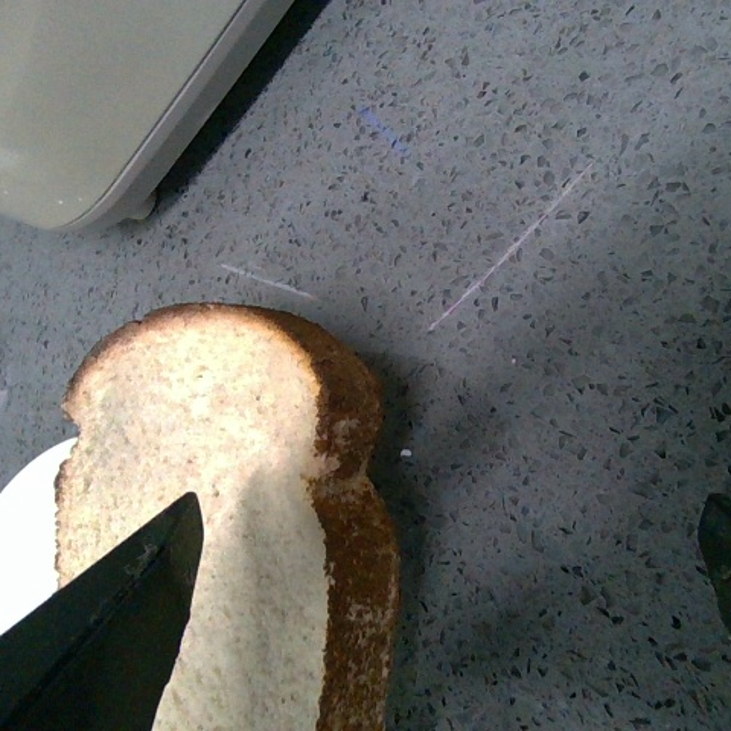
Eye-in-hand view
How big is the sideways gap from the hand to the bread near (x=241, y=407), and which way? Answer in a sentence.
The lateral offset of the bread near (x=241, y=407) from the gripper fingertips is 3.8 cm left.

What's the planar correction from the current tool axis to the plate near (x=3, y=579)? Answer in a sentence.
In the gripper frame, pointing the fingers straight at the plate near (x=3, y=579) calls for a shift of 13.6 cm left and 8.9 cm down.

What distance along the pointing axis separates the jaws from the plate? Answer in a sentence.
For the fingertips to be even with the plate, the arm must advance 6.1 cm.

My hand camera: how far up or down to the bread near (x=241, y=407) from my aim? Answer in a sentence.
In gripper coordinates, the vertical delta from the gripper's pointing axis to the bread near (x=241, y=407) is 0.3 cm up.

